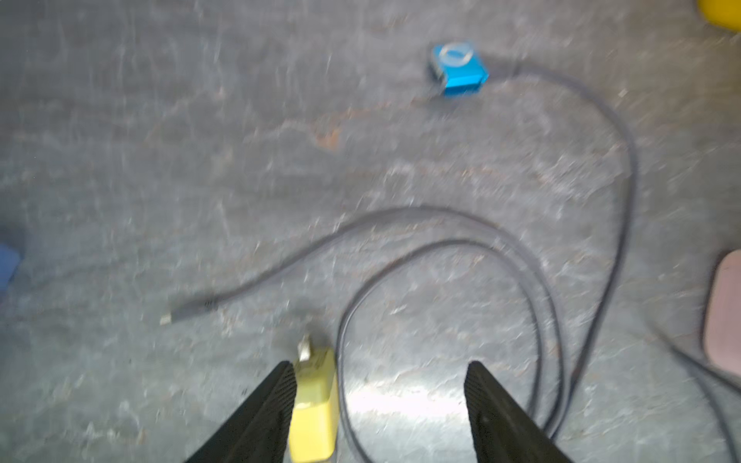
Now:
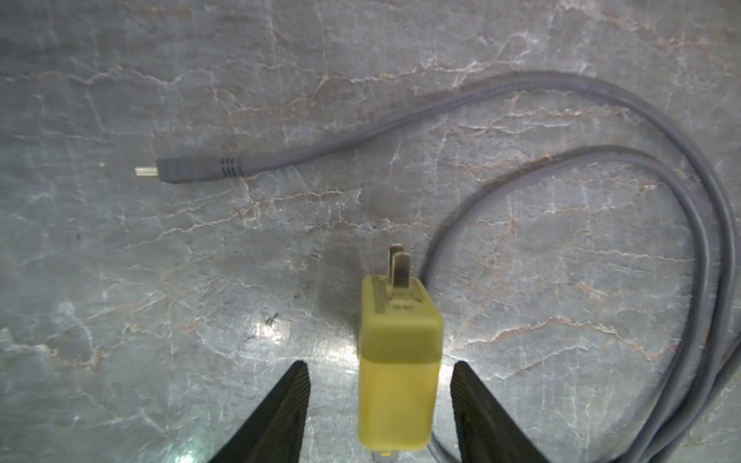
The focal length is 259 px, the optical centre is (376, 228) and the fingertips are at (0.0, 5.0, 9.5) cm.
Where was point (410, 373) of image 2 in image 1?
[315, 414]
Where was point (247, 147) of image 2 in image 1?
[220, 290]
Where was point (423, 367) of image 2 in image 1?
[319, 408]
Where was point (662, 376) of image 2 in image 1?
[532, 386]
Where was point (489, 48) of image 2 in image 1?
[350, 206]
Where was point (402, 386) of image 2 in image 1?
[312, 422]
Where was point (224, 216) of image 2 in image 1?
[210, 333]
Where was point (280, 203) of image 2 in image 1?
[242, 318]
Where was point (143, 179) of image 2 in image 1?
[163, 325]
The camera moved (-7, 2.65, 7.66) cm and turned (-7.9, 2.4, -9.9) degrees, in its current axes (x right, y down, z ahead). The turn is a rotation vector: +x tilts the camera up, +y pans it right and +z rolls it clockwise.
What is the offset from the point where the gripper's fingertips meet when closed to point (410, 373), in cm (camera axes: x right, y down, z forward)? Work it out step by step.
In image 1: (315, 414)
Lens distortion: small
Without the rotation = (315, 414) rotated by (7.9, -2.4, 9.9) degrees = (283, 354)
Disparity in x = 283 − 410 = -127 px
Pixels from centre = 283 − 376 = -93 px
Depth = (focal length × move right − pixels from centre × move ahead) ÷ disparity = (259 × (-7) − (-93) × 7.66) ÷ (-127) = (-1813 − (-712.38)) ÷ (-127) = -1100.62 ÷ (-127) = 8.7 cm
Right of the camera ≈ 1.1 cm
Down from the camera ≈ 4.5 cm
From the fingertips = (right, down, depth) − fingertips = (1.1, 4.5, 8.7) − (0.0, 5.0, 9.5) = (1.1, -0.5, -0.8) cm
If I closed now, would that point be between the fingertips? yes
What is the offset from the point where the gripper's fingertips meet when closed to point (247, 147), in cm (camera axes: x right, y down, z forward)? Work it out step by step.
In image 1: (220, 290)
Lens distortion: small, but non-square pixels can throw off triangulation
Estimated depth ≈ 10.4 cm
Right of the camera ≈ -5.2 cm
Down from the camera ≈ -3.1 cm
From the fingertips = (right, down, depth) − fingertips = (-5.2, -3.1, 10.4) − (0.0, 5.0, 9.5) = (-5.2, -8.1, 0.9) cm
If I closed now, would that point be between the fingertips? no
